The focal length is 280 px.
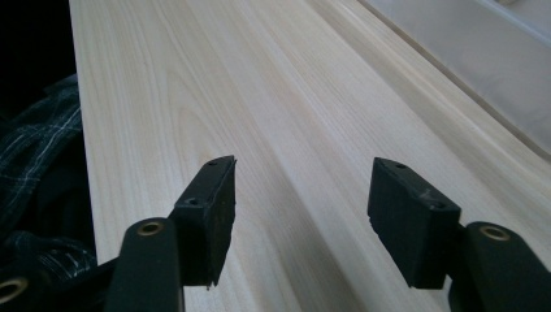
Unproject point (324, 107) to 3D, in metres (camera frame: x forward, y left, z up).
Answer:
(0.171, -0.030, 0.029)

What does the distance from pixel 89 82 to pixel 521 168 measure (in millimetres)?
290

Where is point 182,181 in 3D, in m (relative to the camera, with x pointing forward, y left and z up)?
(0.164, 0.054, -0.015)

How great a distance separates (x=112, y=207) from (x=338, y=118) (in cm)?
14.2

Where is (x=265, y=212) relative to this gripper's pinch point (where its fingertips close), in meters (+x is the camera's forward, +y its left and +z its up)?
(0.032, 0.014, -0.022)

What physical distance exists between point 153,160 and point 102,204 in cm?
3.9

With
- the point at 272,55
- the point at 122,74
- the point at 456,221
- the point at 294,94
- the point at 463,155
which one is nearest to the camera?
the point at 456,221

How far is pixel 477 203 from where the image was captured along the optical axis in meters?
0.128

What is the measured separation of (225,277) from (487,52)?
161 millimetres

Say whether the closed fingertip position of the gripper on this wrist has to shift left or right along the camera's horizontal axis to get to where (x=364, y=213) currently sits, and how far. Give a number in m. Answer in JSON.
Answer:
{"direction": "right", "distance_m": 0.034}

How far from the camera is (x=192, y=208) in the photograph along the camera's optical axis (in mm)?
68

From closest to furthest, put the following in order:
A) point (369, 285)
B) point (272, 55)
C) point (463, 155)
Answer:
point (369, 285)
point (463, 155)
point (272, 55)

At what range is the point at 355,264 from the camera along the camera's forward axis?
0.409 ft

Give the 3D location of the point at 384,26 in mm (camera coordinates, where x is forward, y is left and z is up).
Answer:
(195, -75, 90)

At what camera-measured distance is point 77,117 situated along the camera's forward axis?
23.7cm

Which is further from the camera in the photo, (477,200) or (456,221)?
(477,200)

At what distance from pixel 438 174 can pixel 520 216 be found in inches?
1.39

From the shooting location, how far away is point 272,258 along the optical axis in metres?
0.133

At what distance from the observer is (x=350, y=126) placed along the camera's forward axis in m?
0.160

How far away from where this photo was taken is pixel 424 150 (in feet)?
0.475

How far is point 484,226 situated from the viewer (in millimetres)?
65

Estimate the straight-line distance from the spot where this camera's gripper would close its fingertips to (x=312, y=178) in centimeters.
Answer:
3.9

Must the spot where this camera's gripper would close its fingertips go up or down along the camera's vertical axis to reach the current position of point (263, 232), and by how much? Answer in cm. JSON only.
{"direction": "down", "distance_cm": 3.1}

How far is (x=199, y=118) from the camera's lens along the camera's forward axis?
0.609 ft

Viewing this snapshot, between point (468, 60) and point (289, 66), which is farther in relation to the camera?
point (289, 66)

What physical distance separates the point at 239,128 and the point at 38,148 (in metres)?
0.182
